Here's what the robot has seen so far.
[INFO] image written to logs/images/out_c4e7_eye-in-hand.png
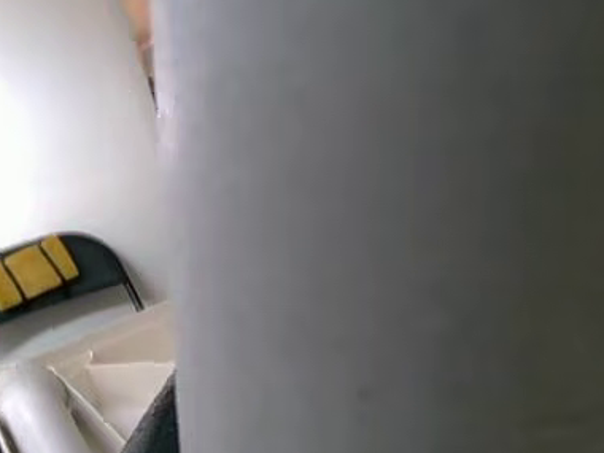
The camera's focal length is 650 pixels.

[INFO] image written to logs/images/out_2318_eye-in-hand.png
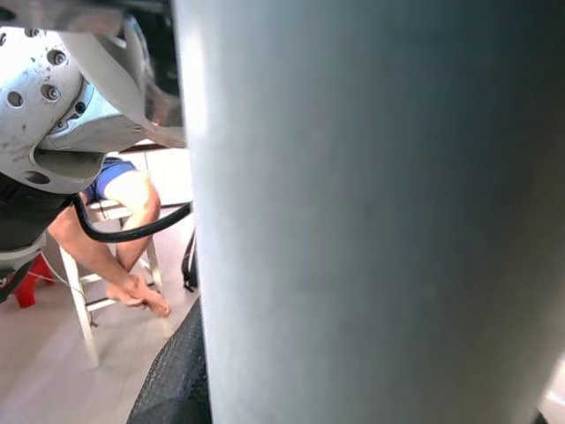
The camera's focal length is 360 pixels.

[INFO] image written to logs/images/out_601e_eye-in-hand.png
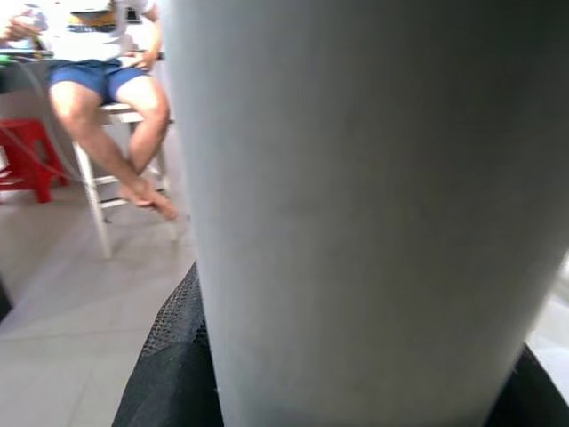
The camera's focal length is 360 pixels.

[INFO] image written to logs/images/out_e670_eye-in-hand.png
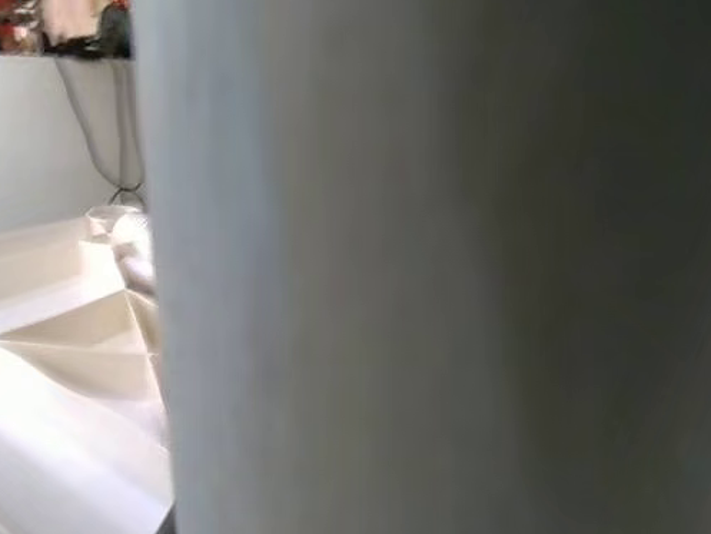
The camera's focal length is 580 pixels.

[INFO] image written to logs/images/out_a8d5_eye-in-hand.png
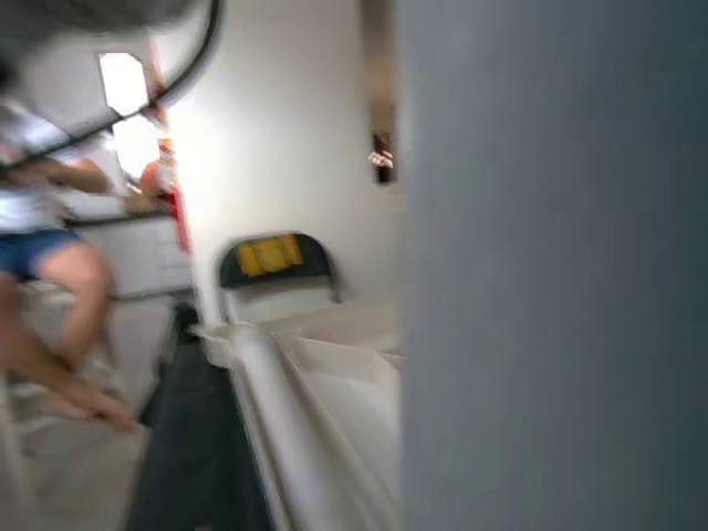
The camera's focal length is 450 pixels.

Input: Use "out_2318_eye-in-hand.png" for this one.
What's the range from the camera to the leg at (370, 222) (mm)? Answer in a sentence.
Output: The z-distance from the camera to the leg at (370, 222) is 48mm.
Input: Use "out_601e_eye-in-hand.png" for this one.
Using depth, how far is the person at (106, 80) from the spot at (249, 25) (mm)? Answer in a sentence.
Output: Measured point to point, the person at (106, 80) and the spot at (249, 25) are 1236mm apart.
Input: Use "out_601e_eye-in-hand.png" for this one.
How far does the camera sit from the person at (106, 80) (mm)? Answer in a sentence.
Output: The person at (106, 80) sits 1091mm from the camera.
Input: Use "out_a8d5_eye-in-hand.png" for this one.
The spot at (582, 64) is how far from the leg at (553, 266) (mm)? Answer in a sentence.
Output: The 3D distance between the leg at (553, 266) and the spot at (582, 64) comes to 27mm.
